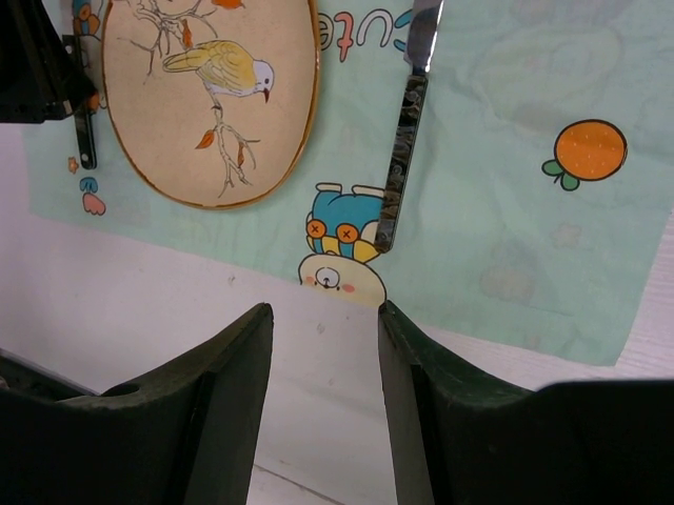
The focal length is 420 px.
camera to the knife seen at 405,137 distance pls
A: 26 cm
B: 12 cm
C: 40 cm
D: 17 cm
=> A
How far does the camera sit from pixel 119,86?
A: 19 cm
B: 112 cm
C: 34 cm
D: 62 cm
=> C
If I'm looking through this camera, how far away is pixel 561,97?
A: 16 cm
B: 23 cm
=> B
